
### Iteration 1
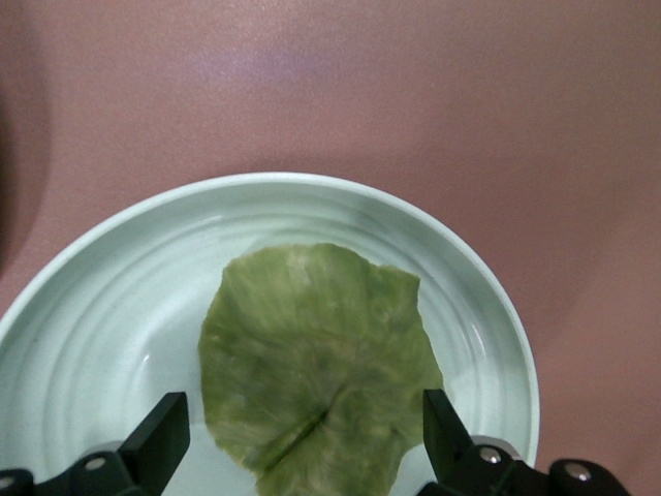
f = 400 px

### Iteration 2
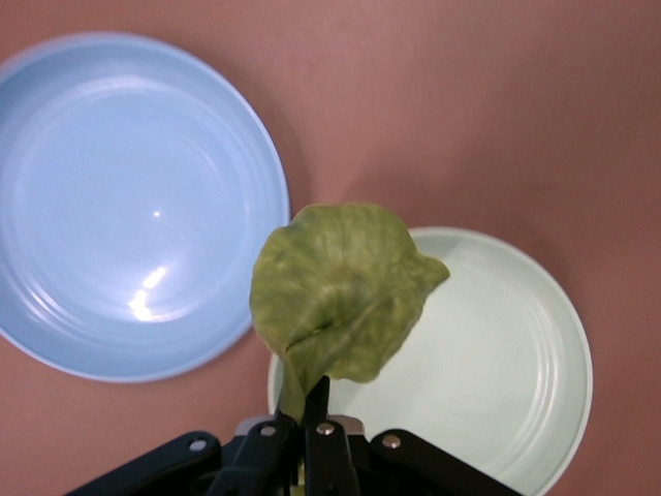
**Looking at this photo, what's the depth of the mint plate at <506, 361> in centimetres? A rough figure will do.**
26 cm.

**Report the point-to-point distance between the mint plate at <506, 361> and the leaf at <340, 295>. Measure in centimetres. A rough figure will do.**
17 cm.


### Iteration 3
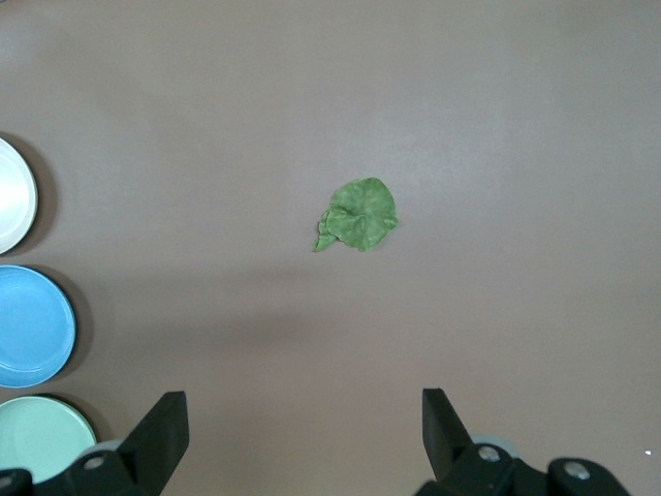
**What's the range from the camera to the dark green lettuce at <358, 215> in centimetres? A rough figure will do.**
62 cm.

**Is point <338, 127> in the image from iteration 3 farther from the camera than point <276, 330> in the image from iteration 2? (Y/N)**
Y.

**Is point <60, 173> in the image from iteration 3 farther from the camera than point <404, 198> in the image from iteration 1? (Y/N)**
Y.

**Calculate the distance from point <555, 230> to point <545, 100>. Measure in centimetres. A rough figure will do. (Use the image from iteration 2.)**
8 cm.

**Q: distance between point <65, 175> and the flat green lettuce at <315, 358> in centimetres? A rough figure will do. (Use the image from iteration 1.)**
11 cm.

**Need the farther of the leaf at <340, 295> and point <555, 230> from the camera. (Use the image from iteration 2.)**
Point <555, 230>.

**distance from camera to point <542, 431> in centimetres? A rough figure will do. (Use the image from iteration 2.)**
26 cm.

